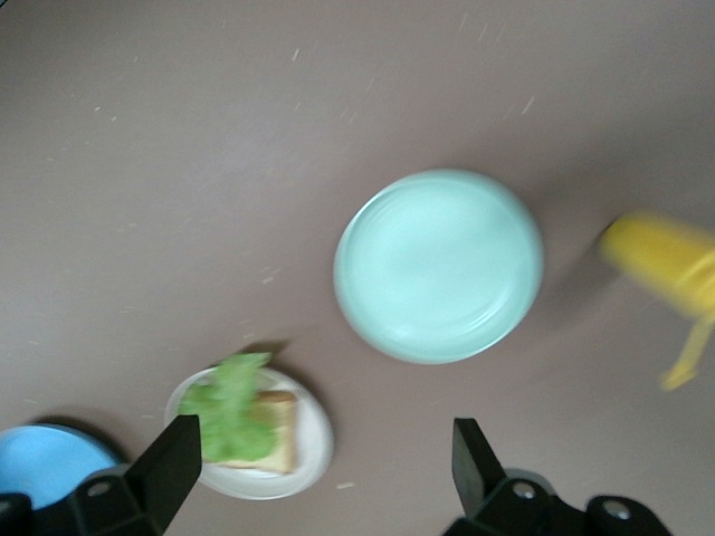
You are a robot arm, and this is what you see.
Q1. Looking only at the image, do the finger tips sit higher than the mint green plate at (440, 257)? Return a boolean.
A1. False.

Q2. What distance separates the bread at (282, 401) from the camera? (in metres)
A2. The depth is 0.512 m.

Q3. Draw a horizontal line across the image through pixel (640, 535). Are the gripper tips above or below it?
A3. The gripper tips appear above pixel (640, 535) in the image.

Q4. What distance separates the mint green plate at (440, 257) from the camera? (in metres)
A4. The depth is 0.449 m.

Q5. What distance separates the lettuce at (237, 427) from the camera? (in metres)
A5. The depth is 0.528 m.

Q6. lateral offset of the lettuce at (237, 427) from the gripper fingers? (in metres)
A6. I'd say 0.137 m to the left.

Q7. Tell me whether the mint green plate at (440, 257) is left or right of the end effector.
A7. Right.

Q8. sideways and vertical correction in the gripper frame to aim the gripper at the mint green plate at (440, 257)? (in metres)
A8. Move the gripper 0.097 m to the right and 0.039 m up.

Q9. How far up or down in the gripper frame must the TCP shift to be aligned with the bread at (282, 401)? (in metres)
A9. For the arm to point straight at the bread at (282, 401), its up/down shift in the end effector's frame is 0.136 m down.

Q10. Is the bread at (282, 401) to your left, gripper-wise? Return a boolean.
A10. True

